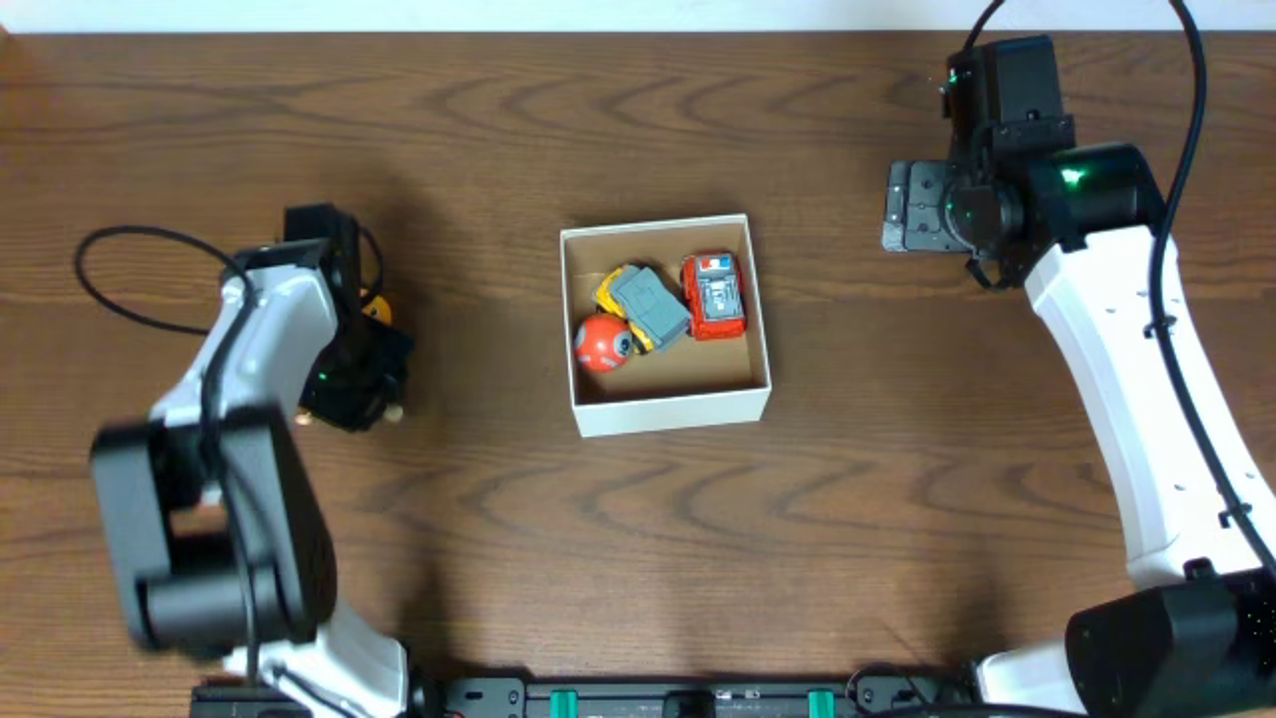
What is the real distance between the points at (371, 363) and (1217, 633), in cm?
61.8
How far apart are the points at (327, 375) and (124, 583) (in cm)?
31.7
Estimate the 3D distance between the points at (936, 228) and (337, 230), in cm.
47.3
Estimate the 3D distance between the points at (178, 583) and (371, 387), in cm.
34.4
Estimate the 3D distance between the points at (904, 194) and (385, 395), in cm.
47.1
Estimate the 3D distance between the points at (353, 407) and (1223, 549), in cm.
64.3
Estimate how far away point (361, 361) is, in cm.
76.4
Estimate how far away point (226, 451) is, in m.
0.455
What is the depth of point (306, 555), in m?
0.480
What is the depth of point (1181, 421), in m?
0.434
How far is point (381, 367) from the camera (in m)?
0.795
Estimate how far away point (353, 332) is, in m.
0.718
